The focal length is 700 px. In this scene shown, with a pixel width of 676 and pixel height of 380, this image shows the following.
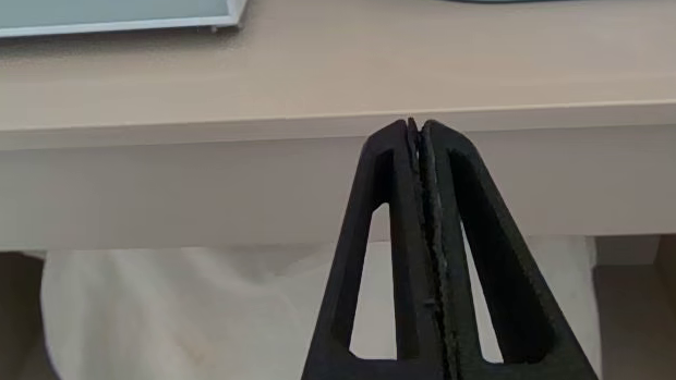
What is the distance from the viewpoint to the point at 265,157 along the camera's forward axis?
1.291 ft

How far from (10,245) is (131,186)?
10.5 centimetres

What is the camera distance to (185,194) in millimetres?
417

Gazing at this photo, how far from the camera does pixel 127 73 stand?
0.424 metres

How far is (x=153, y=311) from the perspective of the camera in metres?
0.637

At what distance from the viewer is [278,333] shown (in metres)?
0.638

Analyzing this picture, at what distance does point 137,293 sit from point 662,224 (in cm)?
43.0

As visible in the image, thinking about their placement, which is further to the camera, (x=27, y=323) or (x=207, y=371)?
(x=27, y=323)

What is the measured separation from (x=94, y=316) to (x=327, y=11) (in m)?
0.358

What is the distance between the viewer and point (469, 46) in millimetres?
417

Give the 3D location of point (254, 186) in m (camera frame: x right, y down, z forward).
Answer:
(-0.048, -0.002, 0.410)

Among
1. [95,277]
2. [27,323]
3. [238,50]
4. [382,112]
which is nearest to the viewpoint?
[382,112]

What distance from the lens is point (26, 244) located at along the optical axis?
45.5 centimetres

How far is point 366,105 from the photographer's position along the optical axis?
14.88 inches

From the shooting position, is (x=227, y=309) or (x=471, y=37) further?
(x=227, y=309)

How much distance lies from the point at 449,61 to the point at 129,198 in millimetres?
205

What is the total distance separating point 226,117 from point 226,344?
0.325m

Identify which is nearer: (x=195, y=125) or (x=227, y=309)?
(x=195, y=125)

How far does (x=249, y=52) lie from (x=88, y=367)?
0.392 m

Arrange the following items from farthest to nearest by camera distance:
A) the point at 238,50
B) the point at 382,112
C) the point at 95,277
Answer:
the point at 95,277 > the point at 238,50 > the point at 382,112

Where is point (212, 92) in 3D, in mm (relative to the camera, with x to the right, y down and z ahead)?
(-71, -56, 402)

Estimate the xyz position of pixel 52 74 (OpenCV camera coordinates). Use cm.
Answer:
(-17.2, -7.0, 43.1)

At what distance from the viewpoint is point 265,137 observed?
1.257 ft
